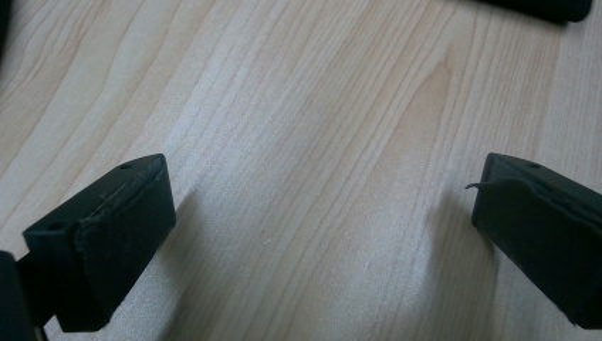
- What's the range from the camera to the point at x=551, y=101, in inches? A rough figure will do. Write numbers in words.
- four inches
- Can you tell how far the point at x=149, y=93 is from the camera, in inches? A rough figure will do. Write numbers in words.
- five inches
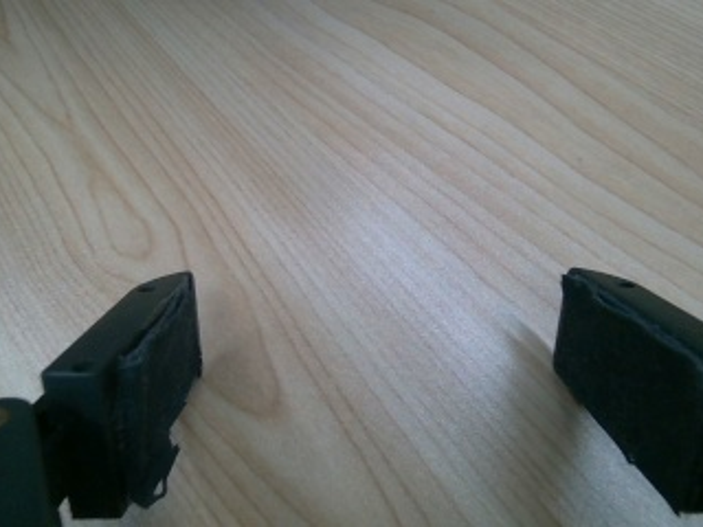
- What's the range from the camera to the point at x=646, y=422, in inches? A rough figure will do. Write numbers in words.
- three inches
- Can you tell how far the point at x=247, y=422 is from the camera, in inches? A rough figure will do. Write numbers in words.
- four inches
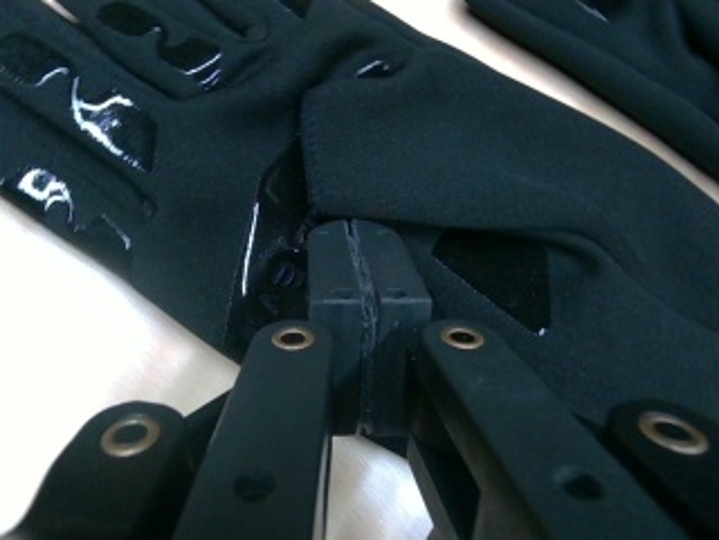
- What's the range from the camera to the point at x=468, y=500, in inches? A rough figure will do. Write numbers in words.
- three inches
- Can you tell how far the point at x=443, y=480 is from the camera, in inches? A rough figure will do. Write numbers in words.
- three inches
